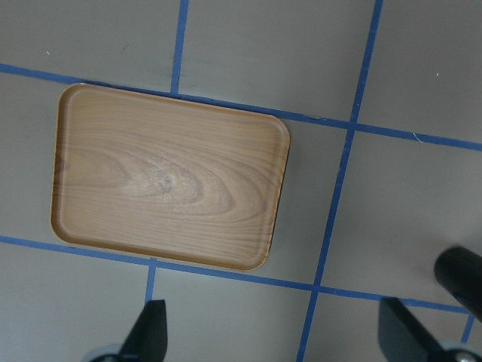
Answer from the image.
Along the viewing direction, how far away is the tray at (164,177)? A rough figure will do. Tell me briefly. About 0.49 metres.
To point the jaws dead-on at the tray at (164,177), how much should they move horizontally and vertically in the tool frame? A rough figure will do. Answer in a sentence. It's 0.12 metres left and 0.03 metres up in the gripper's frame.
